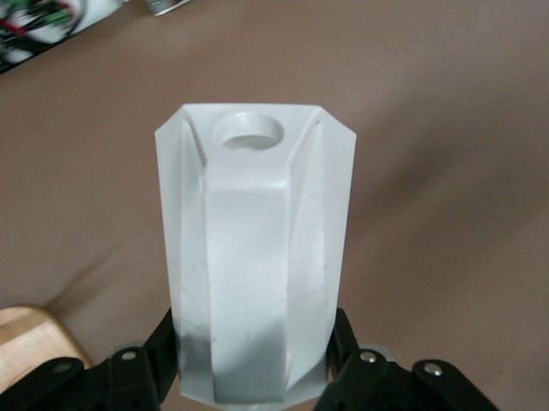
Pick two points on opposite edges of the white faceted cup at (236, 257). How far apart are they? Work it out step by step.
Actual size ≈ 6.4 cm
Edges: (166, 257), (342, 257)
Size in the image = 342 - 166 = 176 px
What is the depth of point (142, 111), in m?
0.513
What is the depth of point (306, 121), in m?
0.106
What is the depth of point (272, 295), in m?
0.102
